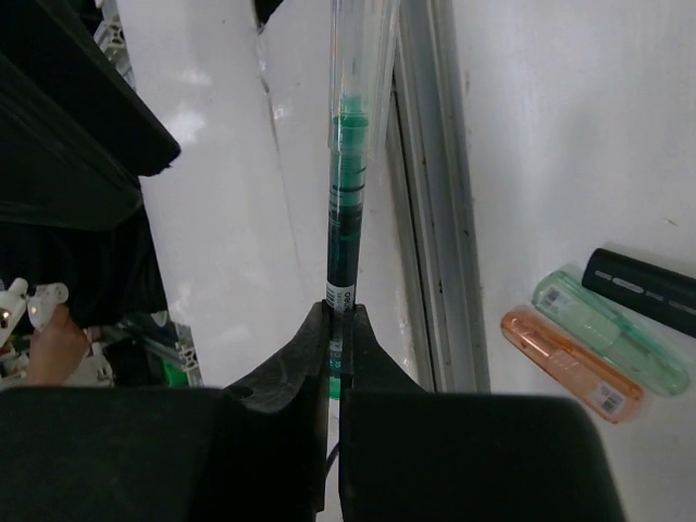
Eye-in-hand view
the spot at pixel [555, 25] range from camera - 22.3cm
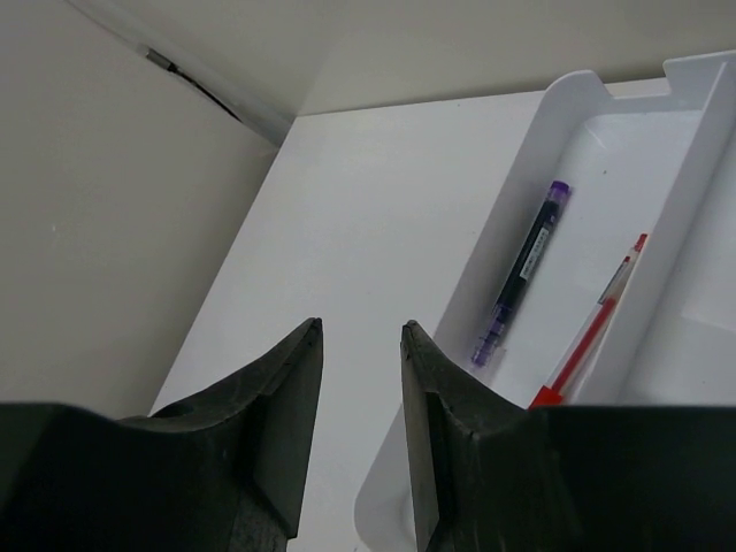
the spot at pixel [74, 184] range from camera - 48.8cm
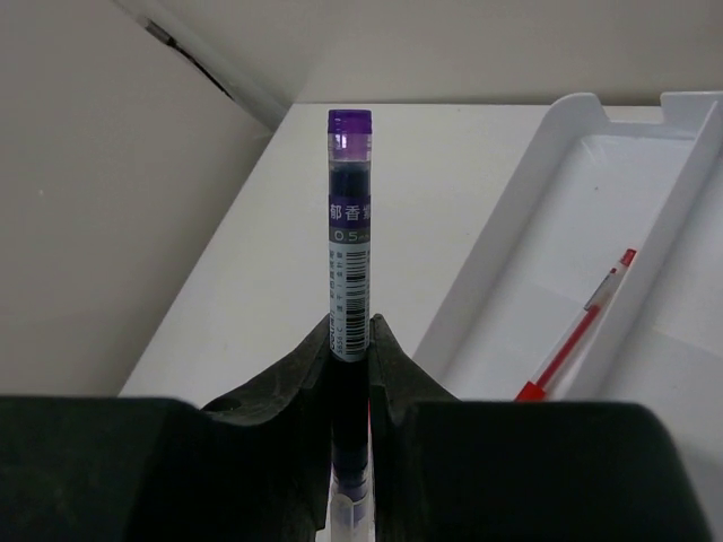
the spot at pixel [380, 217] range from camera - 36.4cm
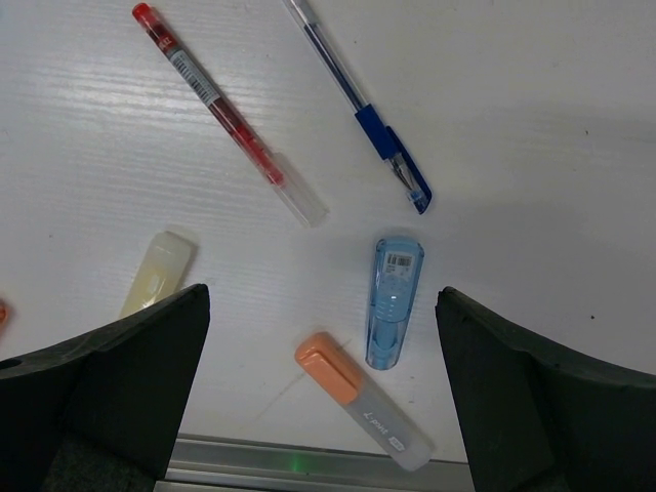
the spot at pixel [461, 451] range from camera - 27.7cm
